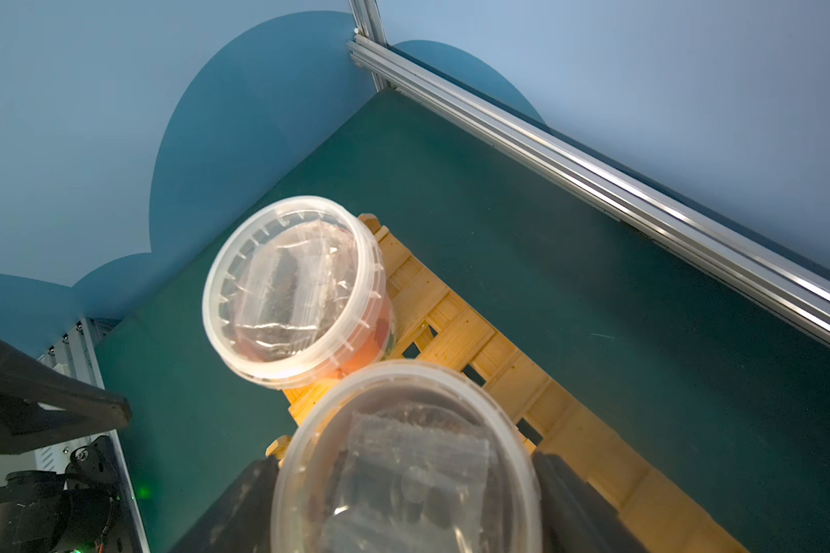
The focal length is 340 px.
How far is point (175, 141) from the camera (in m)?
0.550
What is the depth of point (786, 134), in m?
0.280
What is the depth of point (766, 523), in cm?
31.2
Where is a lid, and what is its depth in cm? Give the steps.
Location: (404, 517)
Opposite edges: (276, 484), (536, 484)
Size in pixels = 536 − 276 = 260 px
Actual size ≈ 6.7 cm
Depth = focal length × actual size ÷ size in pixels = 340 × 6.7 ÷ 260 = 8.8 cm
